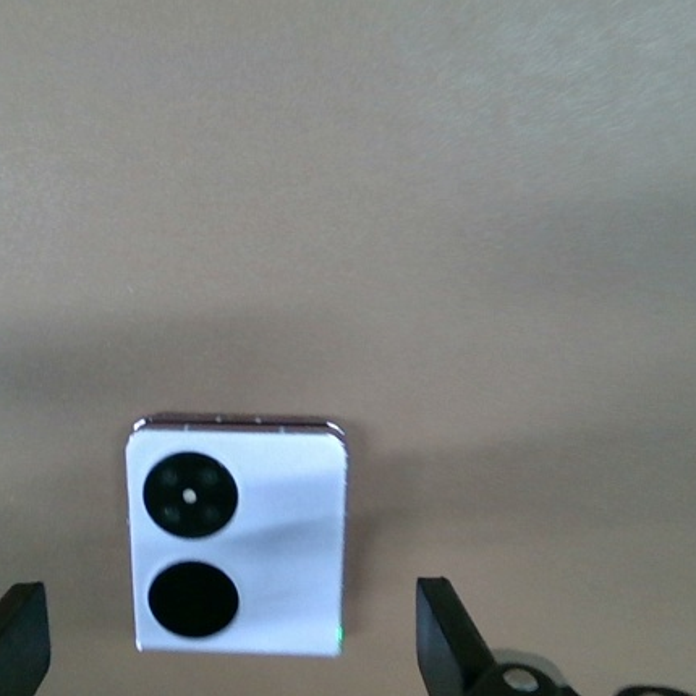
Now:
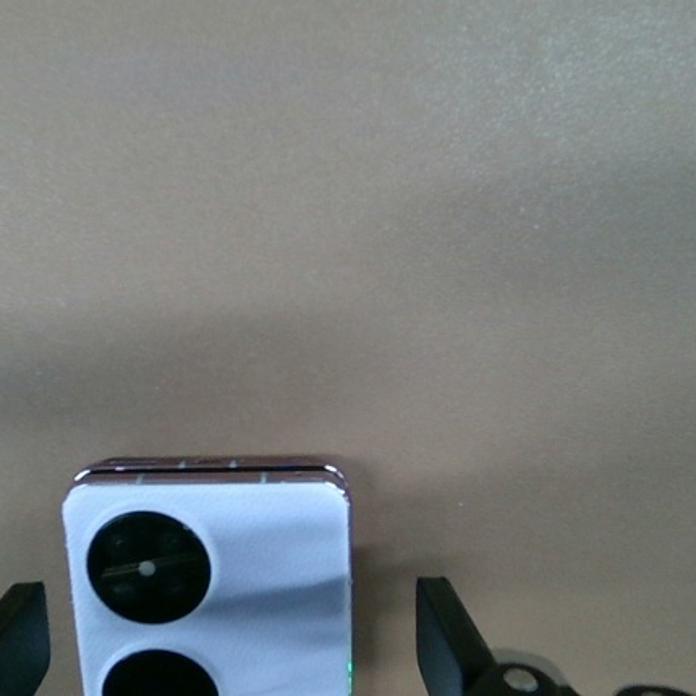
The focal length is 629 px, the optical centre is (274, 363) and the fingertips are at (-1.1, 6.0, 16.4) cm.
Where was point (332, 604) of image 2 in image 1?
[329, 533]
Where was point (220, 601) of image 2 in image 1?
[243, 525]
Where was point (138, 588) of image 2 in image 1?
[181, 511]
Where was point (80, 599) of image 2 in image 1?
[135, 520]
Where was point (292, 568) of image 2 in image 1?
[299, 502]
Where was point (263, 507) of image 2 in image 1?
[280, 452]
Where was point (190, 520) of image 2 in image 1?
[224, 459]
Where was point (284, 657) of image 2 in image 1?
[290, 571]
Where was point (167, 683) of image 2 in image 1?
[199, 588]
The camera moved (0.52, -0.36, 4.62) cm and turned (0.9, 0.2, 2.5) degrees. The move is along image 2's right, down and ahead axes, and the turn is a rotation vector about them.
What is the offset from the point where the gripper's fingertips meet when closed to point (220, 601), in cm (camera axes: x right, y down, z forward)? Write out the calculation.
In image 1: (243, 525)
Lens distortion: small
With the camera's turn undone = (243, 525) rotated by (-0.9, -0.2, -2.5) degrees = (248, 537)
Parallax in y = 537 − 601 = -64 px
Pixels from centre = 537 − 363 = 174 px
Depth = (focal length × move down − pixels from centre × move ahead) / parallax = (629 × (-0.36) − 174 × 4.62) / (-64) = (-226.44 − 803.88) / (-64) = -1030.32 / (-64) = 16.1 cm
Right of the camera = (x − centre x) × depth / focal length = (220 − 274) × 16.1 / 629 = -1.4 cm
Down from the camera = (y − centre y) × depth / focal length = (601 − 363) × 16.1 / 629 = 6.1 cm
Offset = (right, down, depth) − fingertips = (-1.4, 6.1, 16.1) − (-1.1, 6.0, 16.4) = (-0.3, 0.1, -0.3) cm
Between the fingers? yes
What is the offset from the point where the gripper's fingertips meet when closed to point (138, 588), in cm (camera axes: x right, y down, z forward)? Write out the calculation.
In image 1: (181, 511)
Lens distortion: small
With the camera's turn undone = (181, 511) rotated by (-0.9, -0.2, -2.5) degrees = (185, 526)
Parallax in y = 526 − 588 = -62 px
Pixels from centre = 526 − 363 = 163 px
Depth = (focal length × move down − pixels from centre × move ahead) / parallax = (629 × (-0.36) − 163 × 4.62) / (-62) = (-226.44 − 753.06) / (-62) = -979.5 / (-62) = 15.8 cm
Right of the camera = (x − centre x) × depth / focal length = (138 − 274) × 15.8 / 629 = -3.4 cm
Down from the camera = (y − centre y) × depth / focal length = (588 − 363) × 15.8 / 629 = 5.7 cm
Offset = (right, down, depth) − fingertips = (-3.4, 5.7, 15.8) − (-1.1, 6.0, 16.4) = (-2.3, -0.3, -0.6) cm
Between the fingers? maybe
